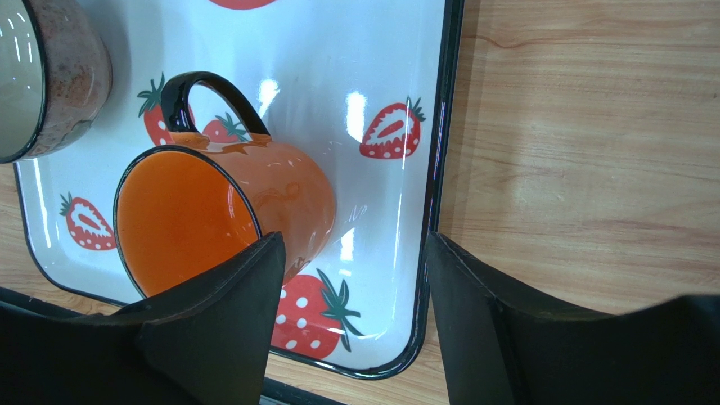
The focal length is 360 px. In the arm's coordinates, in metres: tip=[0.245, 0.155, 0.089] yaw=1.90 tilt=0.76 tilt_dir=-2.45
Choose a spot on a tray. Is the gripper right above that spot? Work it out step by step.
Tray: at (338, 65)
Where the gripper would land: (394, 209)
Gap right in the image ≈ -0.032 m
Gap up in the image ≈ 0.083 m
Image right, in the arm's axes = (cos(yaw), sin(yaw)) = (cos(1.90), sin(1.90)) = (-0.323, 0.946)
Image up, in the arm's axes = (-sin(yaw), cos(yaw)) = (-0.946, -0.323)
Move = gap right × image right + gap up × image up = -0.032 × (-0.323, 0.946) + 0.083 × (-0.946, -0.323) = (-0.068, -0.057) m
Goal = tip + move = (0.245, 0.155) + (-0.068, -0.057) = (0.177, 0.098) m
Distance to move = √((-0.068)² + (-0.057)²) = 0.089 m
Lined up (within 0.02 m)? 0.089 ≥ 0.02, so no
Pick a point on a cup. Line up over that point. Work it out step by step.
Cup: at (208, 194)
Where the gripper would land: (394, 209)
Gap right in the image ≈ -0.108 m
Gap up in the image ≈ 0.009 m
Image right, in the arm's axes = (cos(yaw), sin(yaw)) = (cos(1.90), sin(1.90)) = (-0.323, 0.946)
Image up, in the arm's axes = (-sin(yaw), cos(yaw)) = (-0.946, -0.323)
Move = gap right × image right + gap up × image up = -0.108 × (-0.323, 0.946) + 0.009 × (-0.946, -0.323) = (0.026, -0.105) m
Goal = tip + move = (0.245, 0.155) + (0.026, -0.105) = (0.271, 0.050) m
Distance to move = √(0.026² + (-0.105)²) = 0.108 m
Lined up already (within 0.02 m)? 0.108 ≥ 0.02, so no
